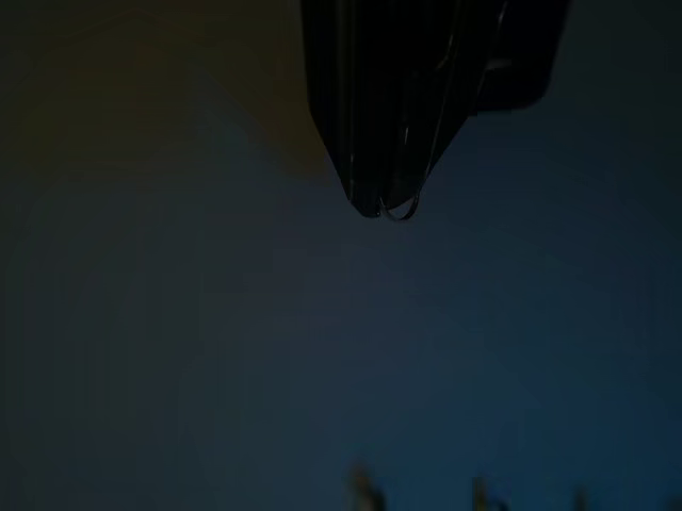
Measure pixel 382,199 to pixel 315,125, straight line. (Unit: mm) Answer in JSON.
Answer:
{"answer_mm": 19}
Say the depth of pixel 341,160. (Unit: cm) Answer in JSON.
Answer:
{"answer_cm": 7.7}
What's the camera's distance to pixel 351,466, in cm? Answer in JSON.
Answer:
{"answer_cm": 13.3}
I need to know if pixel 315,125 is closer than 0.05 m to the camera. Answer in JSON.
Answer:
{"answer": false}
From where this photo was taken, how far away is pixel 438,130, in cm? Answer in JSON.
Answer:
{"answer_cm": 7.1}
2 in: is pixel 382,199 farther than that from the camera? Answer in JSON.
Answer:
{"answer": true}
